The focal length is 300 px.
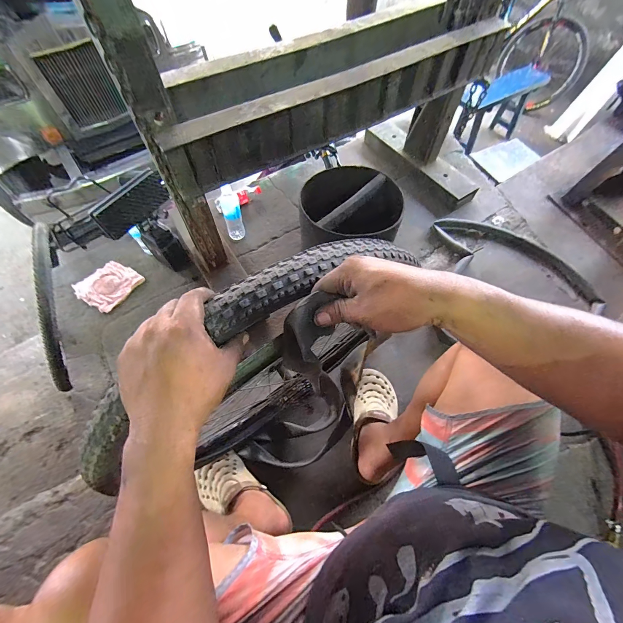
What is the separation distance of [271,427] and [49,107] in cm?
216.2

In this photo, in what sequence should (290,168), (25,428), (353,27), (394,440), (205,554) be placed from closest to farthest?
(205,554), (394,440), (353,27), (25,428), (290,168)

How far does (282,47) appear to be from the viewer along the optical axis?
2.605 ft

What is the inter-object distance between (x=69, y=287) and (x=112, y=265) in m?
0.153

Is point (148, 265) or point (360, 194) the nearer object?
point (360, 194)

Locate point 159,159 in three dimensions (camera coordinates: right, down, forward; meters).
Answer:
(-0.312, -0.314, 0.626)

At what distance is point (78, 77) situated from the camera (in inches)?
66.23

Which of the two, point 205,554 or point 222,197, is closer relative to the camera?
point 205,554

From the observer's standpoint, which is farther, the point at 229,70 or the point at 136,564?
the point at 229,70

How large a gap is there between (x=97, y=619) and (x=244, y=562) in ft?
0.598

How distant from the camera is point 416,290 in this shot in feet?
0.894

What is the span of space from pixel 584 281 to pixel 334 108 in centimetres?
101.3

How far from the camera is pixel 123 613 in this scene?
0.772 feet

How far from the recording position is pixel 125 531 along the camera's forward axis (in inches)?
9.89

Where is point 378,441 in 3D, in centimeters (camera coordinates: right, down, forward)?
(15.3, 29.6, 69.2)

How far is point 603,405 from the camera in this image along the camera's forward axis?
0.277 meters

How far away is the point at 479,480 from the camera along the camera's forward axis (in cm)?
44.4

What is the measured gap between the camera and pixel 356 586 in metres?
0.298

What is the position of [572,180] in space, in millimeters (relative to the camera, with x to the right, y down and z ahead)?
(1132, -569, 1317)

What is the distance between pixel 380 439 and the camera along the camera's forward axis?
691 mm

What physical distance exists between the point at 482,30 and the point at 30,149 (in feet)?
7.696

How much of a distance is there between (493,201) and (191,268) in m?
1.253

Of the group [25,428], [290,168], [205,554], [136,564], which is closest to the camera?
[136,564]
